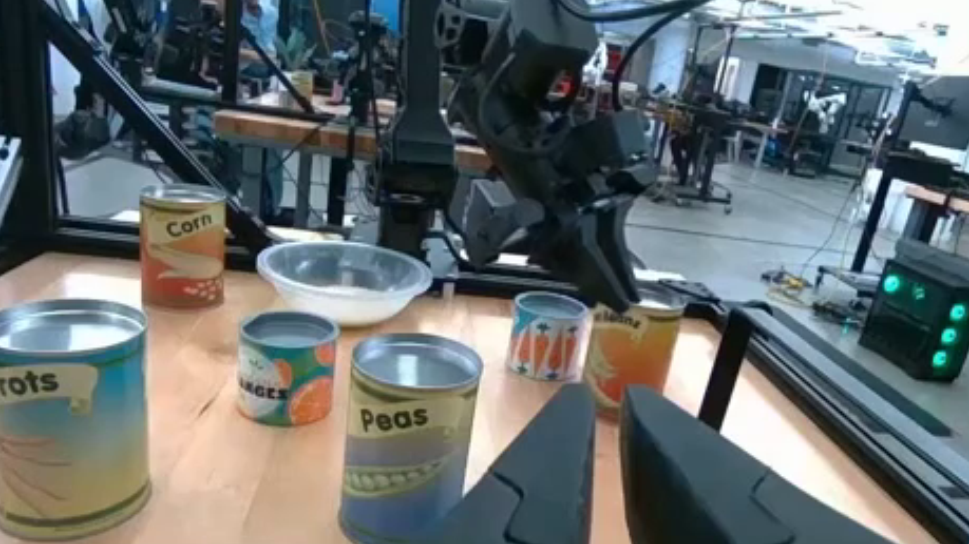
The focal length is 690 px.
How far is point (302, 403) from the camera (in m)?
0.449
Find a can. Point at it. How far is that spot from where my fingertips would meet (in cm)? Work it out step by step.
Where the fingertips would meet: pixel (608, 421), depth: about 10.9 cm
Can: pixel (64, 346), depth: about 31.0 cm
Forward = object depth - fingertip depth = 31.0 - 10.9 = 20.1 cm
Right of the fingertips: about -22.9 cm
Down from the fingertips: about 0.1 cm
Distance = sqrt(forward^2 + right^2 + down^2) = sqrt(20.1^2 + (-22.9)^2 + 0.1^2) = 30.5 cm
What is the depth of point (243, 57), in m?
2.206
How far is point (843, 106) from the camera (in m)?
5.169
